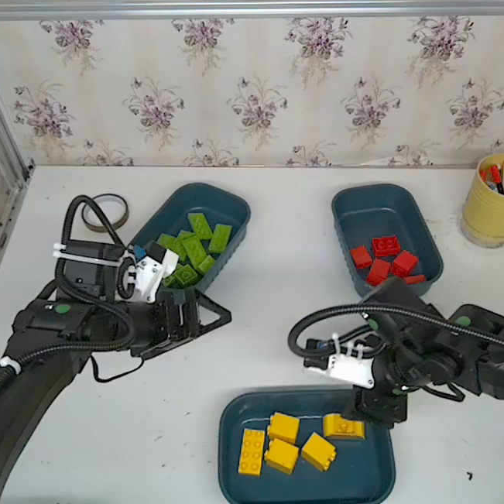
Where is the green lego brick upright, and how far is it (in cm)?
(217, 241), 109.5 cm
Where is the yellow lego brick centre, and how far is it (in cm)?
(283, 425), 85.1 cm
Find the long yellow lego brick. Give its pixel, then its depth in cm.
(252, 443), 84.7 cm
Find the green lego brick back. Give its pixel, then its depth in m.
(198, 221), 1.122 m
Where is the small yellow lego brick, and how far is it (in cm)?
(282, 455), 82.2 cm
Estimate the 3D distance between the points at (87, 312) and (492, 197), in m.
0.725
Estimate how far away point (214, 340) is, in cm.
96.8
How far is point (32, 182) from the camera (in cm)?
121.3
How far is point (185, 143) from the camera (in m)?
1.226
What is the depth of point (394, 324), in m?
0.647
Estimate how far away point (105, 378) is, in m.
0.703
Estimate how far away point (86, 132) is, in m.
1.194
